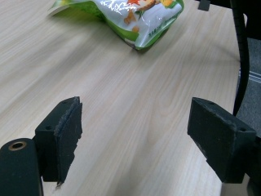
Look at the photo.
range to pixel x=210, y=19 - 339 mm.
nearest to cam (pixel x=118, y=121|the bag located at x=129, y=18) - Pixel x=118, y=121.
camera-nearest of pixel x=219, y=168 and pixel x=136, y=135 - Pixel x=219, y=168.
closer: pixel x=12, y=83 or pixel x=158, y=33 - Pixel x=12, y=83.
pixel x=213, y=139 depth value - 83 mm.
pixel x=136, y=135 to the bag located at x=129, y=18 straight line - 161 mm.
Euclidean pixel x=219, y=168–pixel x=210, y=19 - 335 mm.
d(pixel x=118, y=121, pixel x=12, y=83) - 141 mm.
